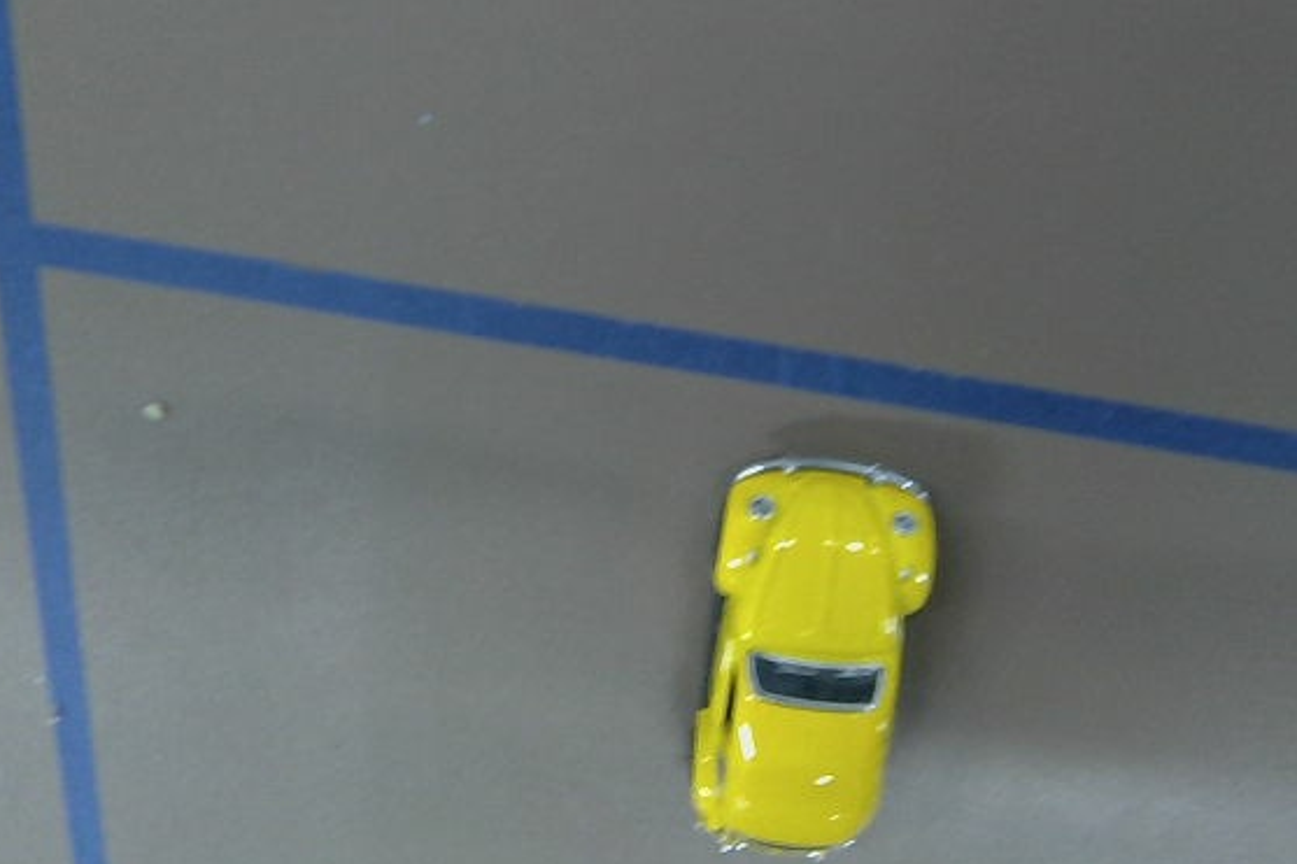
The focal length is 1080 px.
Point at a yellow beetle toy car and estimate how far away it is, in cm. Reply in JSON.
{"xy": [825, 567], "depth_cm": 23.6}
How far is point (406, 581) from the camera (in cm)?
26.8
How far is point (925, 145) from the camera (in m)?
0.221
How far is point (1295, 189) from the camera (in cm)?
22.2
